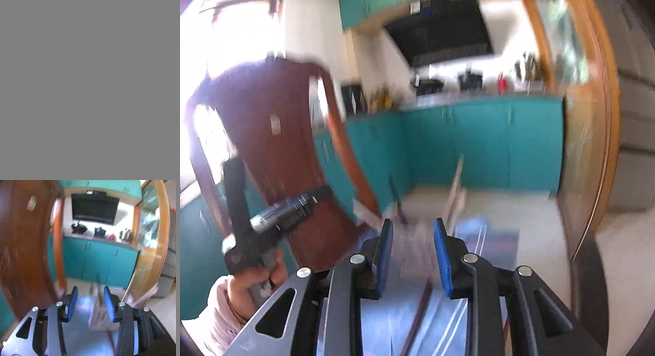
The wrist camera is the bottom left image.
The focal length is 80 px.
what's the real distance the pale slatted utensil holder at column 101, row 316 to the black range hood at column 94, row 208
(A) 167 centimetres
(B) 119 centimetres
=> A
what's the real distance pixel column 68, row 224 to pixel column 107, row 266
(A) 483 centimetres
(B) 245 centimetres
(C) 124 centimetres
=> C
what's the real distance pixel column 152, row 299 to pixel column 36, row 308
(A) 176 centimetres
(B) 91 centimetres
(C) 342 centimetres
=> A
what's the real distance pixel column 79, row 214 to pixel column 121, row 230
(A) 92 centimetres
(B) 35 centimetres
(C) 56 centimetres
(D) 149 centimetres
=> A
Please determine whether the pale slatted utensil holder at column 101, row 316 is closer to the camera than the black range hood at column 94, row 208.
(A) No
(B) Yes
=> B
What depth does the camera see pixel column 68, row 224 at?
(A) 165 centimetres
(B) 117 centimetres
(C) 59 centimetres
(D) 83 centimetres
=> A
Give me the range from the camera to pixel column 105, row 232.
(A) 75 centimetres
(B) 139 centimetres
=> B
